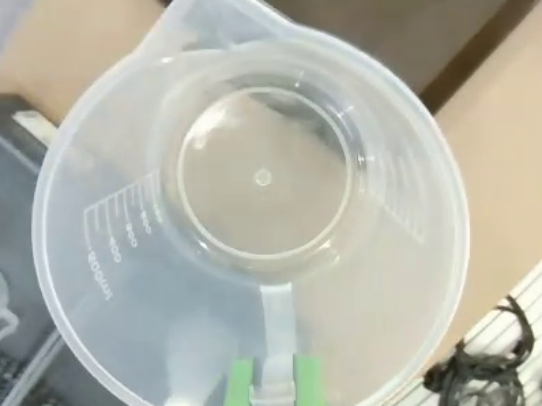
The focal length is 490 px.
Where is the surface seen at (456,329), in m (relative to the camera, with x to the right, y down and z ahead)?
(0.217, 0.141, 0.533)

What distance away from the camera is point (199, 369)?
0.429 feet

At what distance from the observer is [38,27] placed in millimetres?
450

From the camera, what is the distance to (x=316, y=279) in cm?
18.1

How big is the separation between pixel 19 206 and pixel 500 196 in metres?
0.518

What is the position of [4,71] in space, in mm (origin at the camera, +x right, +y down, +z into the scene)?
(-278, -147, 461)

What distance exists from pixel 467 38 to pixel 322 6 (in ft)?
0.477

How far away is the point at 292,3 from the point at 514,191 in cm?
29.7

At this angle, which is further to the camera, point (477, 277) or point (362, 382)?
point (477, 277)

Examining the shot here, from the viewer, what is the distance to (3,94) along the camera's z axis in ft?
1.447

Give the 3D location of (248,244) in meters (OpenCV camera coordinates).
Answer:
(-0.009, 0.017, 0.200)

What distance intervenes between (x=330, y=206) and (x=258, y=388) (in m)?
0.087

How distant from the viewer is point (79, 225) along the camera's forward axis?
119mm

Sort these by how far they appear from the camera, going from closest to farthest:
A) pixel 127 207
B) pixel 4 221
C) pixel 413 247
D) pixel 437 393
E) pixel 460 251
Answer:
pixel 460 251 → pixel 413 247 → pixel 127 207 → pixel 4 221 → pixel 437 393

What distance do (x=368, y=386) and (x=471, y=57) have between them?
407mm

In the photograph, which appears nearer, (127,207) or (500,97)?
(127,207)

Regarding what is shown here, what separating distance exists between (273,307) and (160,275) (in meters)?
0.043

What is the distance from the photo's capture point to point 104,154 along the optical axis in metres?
0.123

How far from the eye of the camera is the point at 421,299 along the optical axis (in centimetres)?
11.3

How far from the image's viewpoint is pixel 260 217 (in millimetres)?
198

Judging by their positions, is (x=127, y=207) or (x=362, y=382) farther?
(x=127, y=207)

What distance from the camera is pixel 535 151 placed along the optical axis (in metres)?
0.476

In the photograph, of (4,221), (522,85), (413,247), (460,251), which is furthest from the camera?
(4,221)
